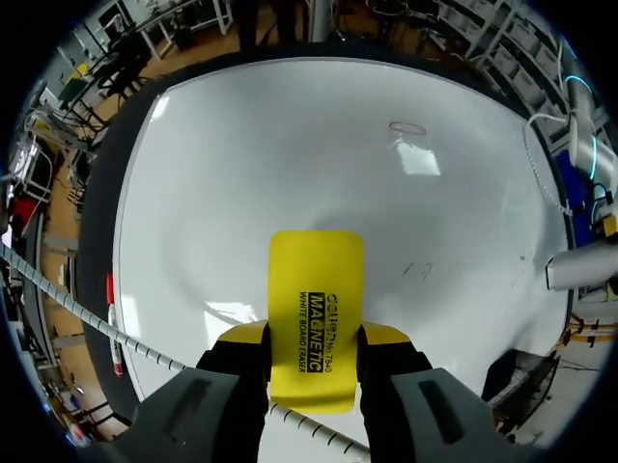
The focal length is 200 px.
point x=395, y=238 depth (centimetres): 17.8
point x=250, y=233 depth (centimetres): 17.6
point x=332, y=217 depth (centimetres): 18.1
